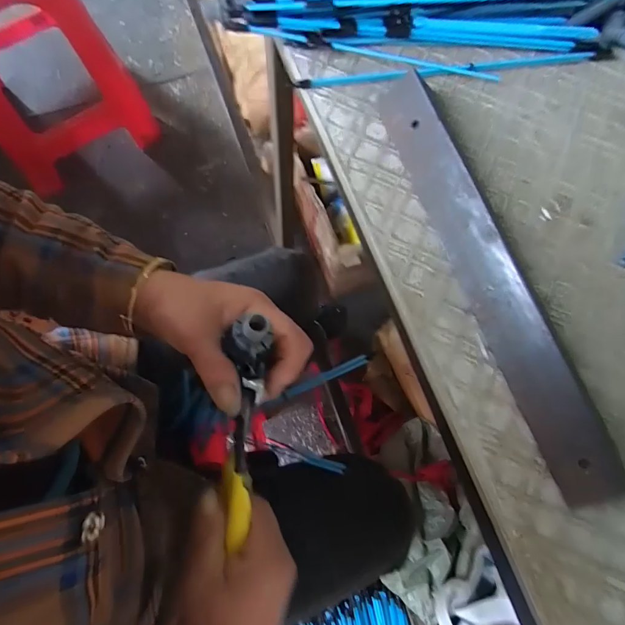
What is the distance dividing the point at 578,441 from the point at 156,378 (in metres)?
0.365

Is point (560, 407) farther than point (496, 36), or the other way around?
point (496, 36)

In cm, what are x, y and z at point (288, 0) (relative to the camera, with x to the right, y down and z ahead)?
(-1.8, -22.1, 31.9)

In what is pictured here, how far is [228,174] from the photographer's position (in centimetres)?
117.5

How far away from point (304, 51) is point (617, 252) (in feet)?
0.929

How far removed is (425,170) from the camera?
309 millimetres

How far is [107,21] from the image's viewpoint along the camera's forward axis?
4.633ft

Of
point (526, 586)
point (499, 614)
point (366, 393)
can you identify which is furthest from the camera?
point (366, 393)

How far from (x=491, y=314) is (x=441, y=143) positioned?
0.126 meters

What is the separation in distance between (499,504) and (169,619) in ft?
0.959

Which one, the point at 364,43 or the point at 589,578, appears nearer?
the point at 589,578

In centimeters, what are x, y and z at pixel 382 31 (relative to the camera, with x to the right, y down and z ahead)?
(5.3, -21.4, 34.3)

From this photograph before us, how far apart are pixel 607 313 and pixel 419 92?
0.206 meters

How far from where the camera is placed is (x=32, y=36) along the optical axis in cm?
119.2

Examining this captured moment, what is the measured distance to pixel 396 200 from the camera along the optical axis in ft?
1.020

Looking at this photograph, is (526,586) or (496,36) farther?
(496,36)

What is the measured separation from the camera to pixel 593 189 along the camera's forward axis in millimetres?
321

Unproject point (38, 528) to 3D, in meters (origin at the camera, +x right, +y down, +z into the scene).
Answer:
(-0.111, 0.089, 0.151)

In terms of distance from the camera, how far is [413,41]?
35.2cm

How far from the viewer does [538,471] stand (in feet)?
0.812

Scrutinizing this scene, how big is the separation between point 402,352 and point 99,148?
1013 millimetres

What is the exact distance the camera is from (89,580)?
0.535 feet

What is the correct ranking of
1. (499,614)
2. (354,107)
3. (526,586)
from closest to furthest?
1. (526,586)
2. (354,107)
3. (499,614)
